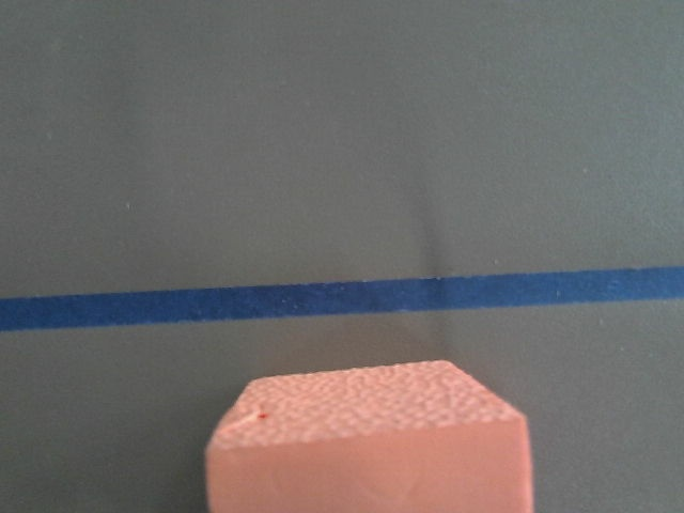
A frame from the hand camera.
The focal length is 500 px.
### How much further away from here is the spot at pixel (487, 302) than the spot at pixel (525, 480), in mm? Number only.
58

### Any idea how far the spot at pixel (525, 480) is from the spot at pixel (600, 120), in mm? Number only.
115

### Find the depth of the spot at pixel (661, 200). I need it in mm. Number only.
155

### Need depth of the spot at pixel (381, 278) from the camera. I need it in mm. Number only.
151

